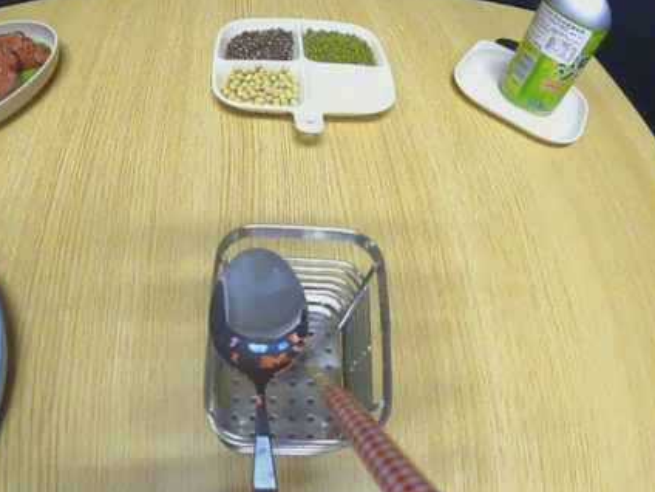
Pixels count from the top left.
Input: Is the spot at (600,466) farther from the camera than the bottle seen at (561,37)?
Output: No
